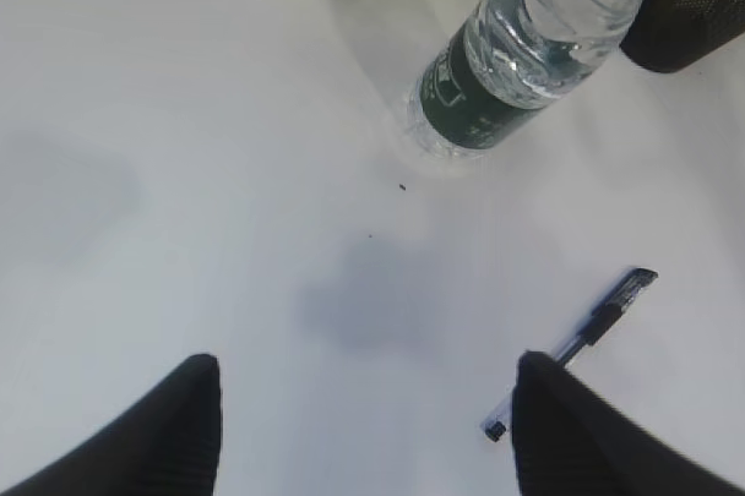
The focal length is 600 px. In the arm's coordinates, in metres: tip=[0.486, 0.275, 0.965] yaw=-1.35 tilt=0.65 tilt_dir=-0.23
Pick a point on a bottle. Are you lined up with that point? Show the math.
Bottle: at (522, 56)
Going straight down, the gripper lands at: (239, 375)
Error right in the picture ≈ 0.098 m
Error up in the picture ≈ 0.135 m
Picture right, in the arm's axes = (cos(yaw), sin(yaw)) = (cos(-1.35), sin(-1.35)) = (0.219, -0.976)
Picture up, in the arm's axes = (-sin(yaw), cos(yaw)) = (0.976, 0.219)
Move = error right · picture right + error up · picture up = 0.098 · (0.219, -0.976) + 0.135 · (0.976, 0.219) = (0.153, -0.066) m
New position = tip + move = (0.486, 0.275) + (0.153, -0.066) = (0.639, 0.209) m
Distance to move = √(0.153² + (-0.066)²) = 0.167 m
Lined up (within 0.02 m)? 0.167 ≥ 0.02, so no
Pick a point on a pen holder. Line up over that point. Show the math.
Pen holder: at (692, 12)
Going straight down, the gripper lands at: (239, 375)
Error right in the picture ≈ 0.254 m
Error up in the picture ≈ 0.218 m
Picture right, in the arm's axes = (cos(yaw), sin(yaw)) = (cos(-1.35), sin(-1.35)) = (0.219, -0.976)
Picture up, in the arm's axes = (-sin(yaw), cos(yaw)) = (0.976, 0.219)
Move = error right · picture right + error up · picture up = 0.254 · (0.219, -0.976) + 0.218 · (0.976, 0.219) = (0.268, -0.200) m
New position = tip + move = (0.486, 0.275) + (0.268, -0.200) = (0.754, 0.075) m
Distance to move = √(0.268² + (-0.200)²) = 0.334 m
Lined up before moving (within 0.02 m)? 0.334 ≥ 0.02, so no
